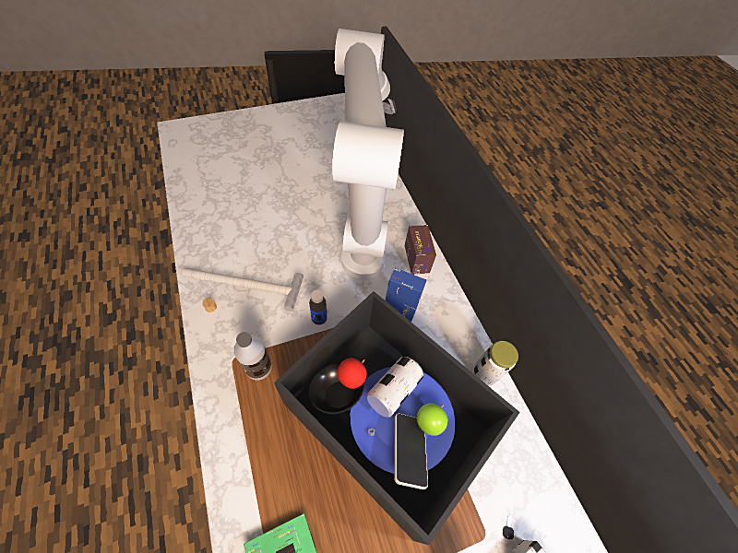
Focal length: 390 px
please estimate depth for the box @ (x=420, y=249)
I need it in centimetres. 108 centimeters
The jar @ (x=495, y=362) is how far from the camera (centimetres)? 87 centimeters
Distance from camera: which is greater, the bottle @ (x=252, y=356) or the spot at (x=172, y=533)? The spot at (x=172, y=533)
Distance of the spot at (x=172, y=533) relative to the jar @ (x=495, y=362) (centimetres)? 148 centimeters
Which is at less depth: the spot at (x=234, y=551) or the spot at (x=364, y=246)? The spot at (x=234, y=551)
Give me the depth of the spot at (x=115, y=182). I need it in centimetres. 246 centimeters
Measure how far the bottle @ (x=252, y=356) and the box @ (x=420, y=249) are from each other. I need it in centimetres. 52 centimeters
